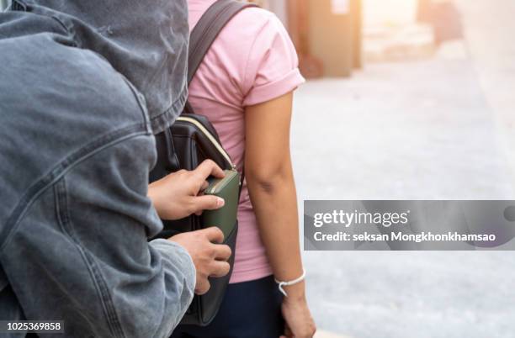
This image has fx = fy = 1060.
Camera distance of the green wallet at pixel 230,205 (m)? A rough figure will do. 1.8 m
Hey, which is nearer the camera, the spot at pixel 71,35 or the white beaded bracelet at pixel 289,282? the spot at pixel 71,35
How far does the camera sit from the spot at pixel 79,175 (m)? A rough figure will do. 1.3 m
Can you estimate how far the white beaded bracelet at pixel 289,282 is from the spot at pixel 79,175 (m)? A rough figure will do. 0.8 m
what is distance of the spot at pixel 111,29 to the camera
I need it in m. A rough figure will do. 1.4 m
